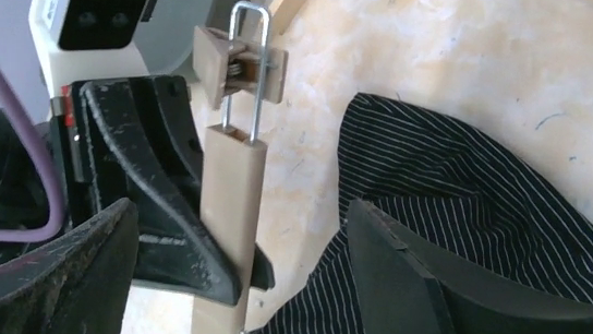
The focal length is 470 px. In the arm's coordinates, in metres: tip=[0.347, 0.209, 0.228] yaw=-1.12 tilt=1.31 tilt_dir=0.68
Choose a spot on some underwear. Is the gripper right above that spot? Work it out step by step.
Underwear: at (462, 195)
Spot straight below the gripper: (463, 266)
Gap right in the image ≈ 0.013 m
Gap up in the image ≈ 0.040 m
Image right, in the arm's axes = (cos(yaw), sin(yaw)) = (cos(-1.12), sin(-1.12)) = (0.436, -0.900)
Image up, in the arm's axes = (-sin(yaw), cos(yaw)) = (0.900, 0.436)
Move = gap right * image right + gap up * image up = 0.013 * (0.436, -0.900) + 0.040 * (0.900, 0.436) = (0.042, 0.006) m
New position = tip + move = (0.347, 0.209) + (0.042, 0.006) = (0.389, 0.215) m
Length of the move = sqrt(0.042^2 + 0.006^2) = 0.042 m
Lined up (within 0.02 m)? 0.042 >= 0.02, so no
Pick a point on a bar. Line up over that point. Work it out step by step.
Bar: at (228, 239)
Spot straight below the gripper: (463, 266)
Gap right in the image ≈ -0.040 m
Gap up in the image ≈ -0.001 m
Image right, in the arm's axes = (cos(yaw), sin(yaw)) = (cos(-1.12), sin(-1.12)) = (0.436, -0.900)
Image up, in the arm's axes = (-sin(yaw), cos(yaw)) = (0.900, 0.436)
Move = gap right * image right + gap up * image up = -0.040 * (0.436, -0.900) + (-0.001) * (0.900, 0.436) = (-0.018, 0.036) m
New position = tip + move = (0.347, 0.209) + (-0.018, 0.036) = (0.329, 0.245) m
Length of the move = sqrt((-0.018)^2 + 0.036^2) = 0.040 m
Lined up before moving (within 0.02 m)? 0.040 >= 0.02, so no
